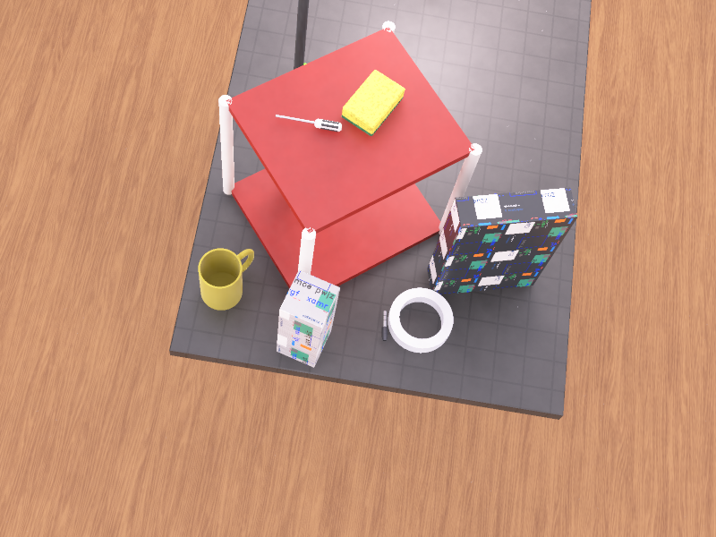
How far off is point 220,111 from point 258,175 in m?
0.271

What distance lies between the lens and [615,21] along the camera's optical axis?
321.6 centimetres

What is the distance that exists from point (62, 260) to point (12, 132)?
1.344 ft

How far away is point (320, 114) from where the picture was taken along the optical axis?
1.631 m

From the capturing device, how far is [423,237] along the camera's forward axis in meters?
1.881

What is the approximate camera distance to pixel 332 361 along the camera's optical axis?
1.792m

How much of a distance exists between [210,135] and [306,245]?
1447 millimetres

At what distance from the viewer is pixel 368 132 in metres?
1.620

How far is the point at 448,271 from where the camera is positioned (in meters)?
1.758

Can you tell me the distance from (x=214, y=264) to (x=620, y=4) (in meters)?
1.954

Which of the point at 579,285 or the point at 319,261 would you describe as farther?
the point at 579,285

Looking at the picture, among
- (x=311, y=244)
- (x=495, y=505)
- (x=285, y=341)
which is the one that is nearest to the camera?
(x=311, y=244)

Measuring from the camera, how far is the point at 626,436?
8.901 ft

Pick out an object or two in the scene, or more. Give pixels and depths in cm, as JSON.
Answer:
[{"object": "box", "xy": [499, 240], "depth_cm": 166.5}]

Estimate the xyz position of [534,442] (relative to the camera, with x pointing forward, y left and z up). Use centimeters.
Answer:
(268.4, -44.4, -43.7)

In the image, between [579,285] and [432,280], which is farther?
[579,285]

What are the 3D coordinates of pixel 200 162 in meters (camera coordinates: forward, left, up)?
(2.902, 0.427, 0.288)

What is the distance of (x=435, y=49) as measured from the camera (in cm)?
205.4
